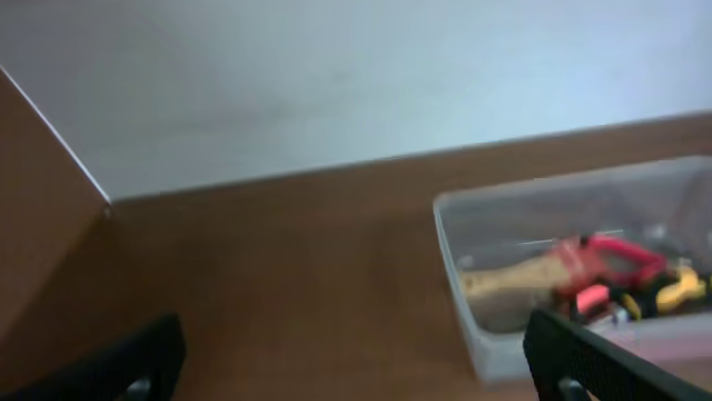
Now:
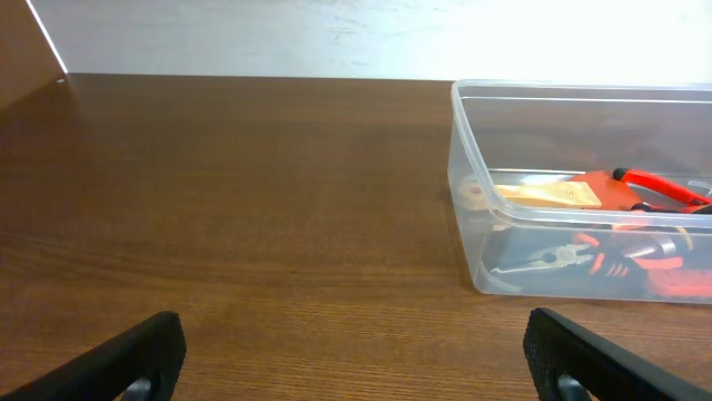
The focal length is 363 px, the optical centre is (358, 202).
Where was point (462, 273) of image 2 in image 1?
[466, 358]
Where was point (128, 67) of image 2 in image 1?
[158, 186]
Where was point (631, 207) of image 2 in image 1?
[597, 275]
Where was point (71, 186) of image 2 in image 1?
[143, 321]
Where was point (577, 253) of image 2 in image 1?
hidden
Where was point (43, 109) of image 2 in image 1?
[99, 243]
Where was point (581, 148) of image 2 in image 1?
[549, 224]
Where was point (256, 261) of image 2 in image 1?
[305, 372]
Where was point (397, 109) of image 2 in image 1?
[394, 195]
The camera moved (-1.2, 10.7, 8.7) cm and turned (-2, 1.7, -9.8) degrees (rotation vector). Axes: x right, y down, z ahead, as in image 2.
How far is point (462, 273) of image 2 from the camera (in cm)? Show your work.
In image 1: (466, 358)
Lens distortion: small
With the camera's turn undone = (466, 358) rotated by (2, -1.7, 9.8) degrees = (427, 357)
Disparity in y = 357 - 273 = 84 px
Pixels from centre = 357 - 202 = 155 px
Depth = (focal length * move down - pixels from centre * move ahead) / disparity = (363 * 10.7 - 155 * 8.7) / 84 = (3884.1 - 1348.5) / 84 = 2535.6 / 84 = 30.2 cm
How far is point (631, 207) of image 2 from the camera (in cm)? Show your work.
In image 1: (597, 275)
Lens distortion: small
With the camera's turn undone = (597, 275) rotated by (2, -1.7, 9.8) degrees = (566, 298)
Disparity in y = 298 - 207 = 91 px
Pixels from centre = 298 - 202 = 96 px
Depth = (focal length * move down - pixels from centre * move ahead) / disparity = (363 * 10.7 - 96 * 8.7) / 91 = (3884.1 - 835.2) / 91 = 3048.9 / 91 = 33.5 cm
